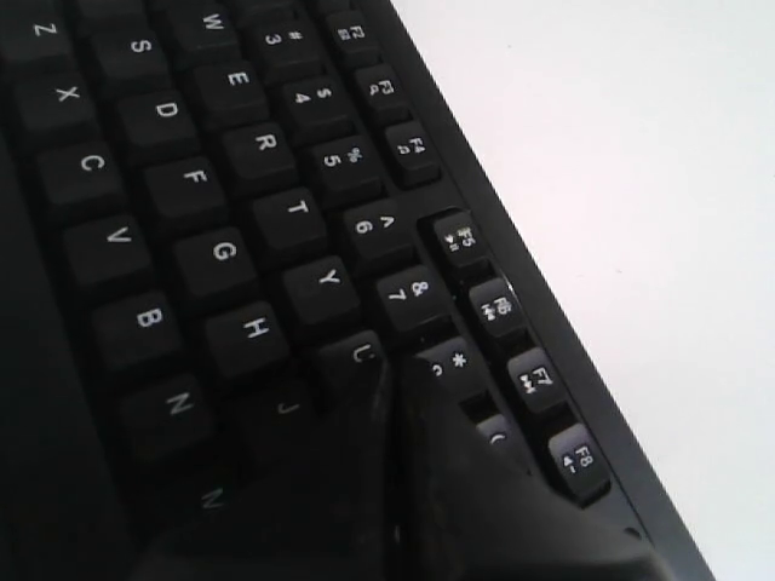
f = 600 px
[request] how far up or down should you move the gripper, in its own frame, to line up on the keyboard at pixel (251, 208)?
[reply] 38 millimeters up.
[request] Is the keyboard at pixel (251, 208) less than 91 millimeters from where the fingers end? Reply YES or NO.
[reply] YES.
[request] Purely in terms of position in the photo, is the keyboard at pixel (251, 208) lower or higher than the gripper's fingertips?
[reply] Higher.
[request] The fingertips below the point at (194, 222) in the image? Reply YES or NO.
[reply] YES.
